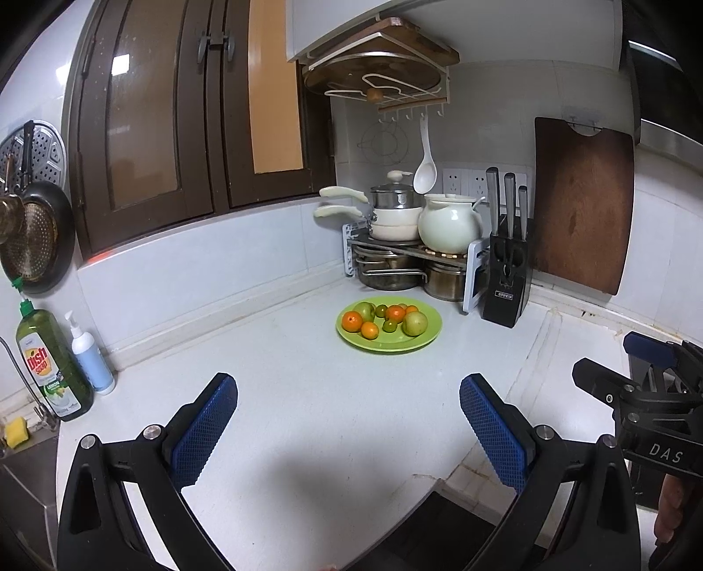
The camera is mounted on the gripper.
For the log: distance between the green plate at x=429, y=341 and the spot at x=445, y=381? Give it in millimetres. It's about 94 millimetres.
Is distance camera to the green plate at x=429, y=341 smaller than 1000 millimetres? yes
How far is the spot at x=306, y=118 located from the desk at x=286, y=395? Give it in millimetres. Just about 750 millimetres.
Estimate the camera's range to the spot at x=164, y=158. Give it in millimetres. 470 millimetres.
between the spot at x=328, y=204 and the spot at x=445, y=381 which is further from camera I'd go with the spot at x=328, y=204.
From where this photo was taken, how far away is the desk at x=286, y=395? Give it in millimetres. 404 millimetres, roughly.
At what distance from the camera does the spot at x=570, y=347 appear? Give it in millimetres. Around 425 millimetres.
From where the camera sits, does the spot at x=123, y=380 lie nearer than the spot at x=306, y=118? yes
